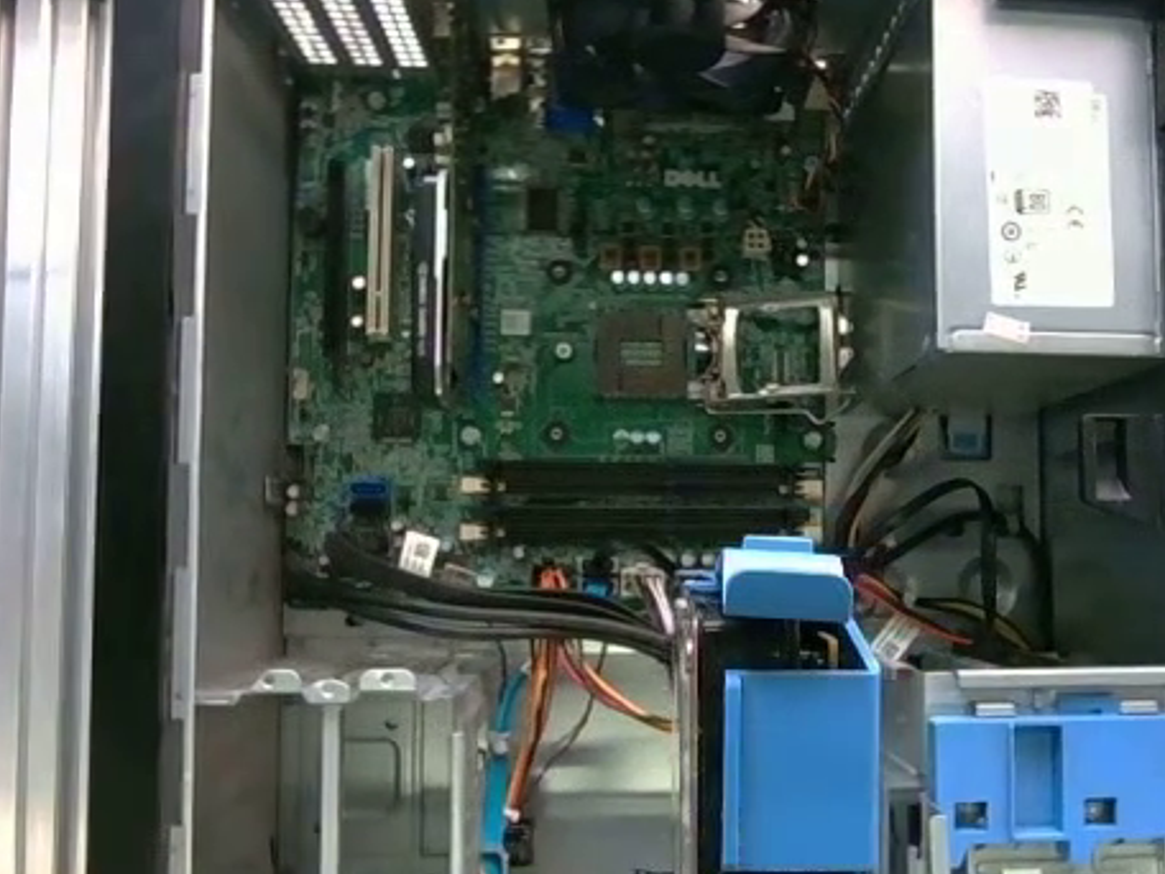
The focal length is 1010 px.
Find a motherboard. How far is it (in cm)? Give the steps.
Location: (571, 336)
Edges: (291, 323), (845, 351)
Size in the image = sqrt((845 - 291)^2 + (351 - 323)^2) = 555 px
Physical size: about 24.9 cm
Distance = focal length * physical size / size in the image = 1010 * 24.9 / 555 = 45.3 cm
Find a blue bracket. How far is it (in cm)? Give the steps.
Location: (1081, 783)
Edges: (1055, 714), (1058, 842)
Size in the image = sqrt((1058 - 1055)^2 + (842 - 714)^2) = 128 px
Physical size: about 4.0 cm
Distance = focal length * physical size / size in the image = 1010 * 4.0 / 128 = 31.6 cm
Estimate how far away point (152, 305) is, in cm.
29.8
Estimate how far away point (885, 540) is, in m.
0.47
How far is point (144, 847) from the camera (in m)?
0.29
